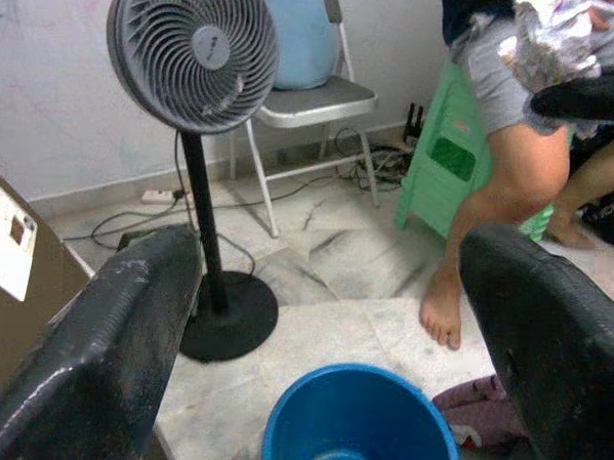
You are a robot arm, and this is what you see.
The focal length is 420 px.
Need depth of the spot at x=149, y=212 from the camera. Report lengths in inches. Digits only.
54.8
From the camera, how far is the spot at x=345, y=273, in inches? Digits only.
47.0
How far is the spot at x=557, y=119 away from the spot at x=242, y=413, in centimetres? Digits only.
80.4
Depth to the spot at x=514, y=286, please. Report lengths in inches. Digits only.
3.1
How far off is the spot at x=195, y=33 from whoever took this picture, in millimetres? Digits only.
579
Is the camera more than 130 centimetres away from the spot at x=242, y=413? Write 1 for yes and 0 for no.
0
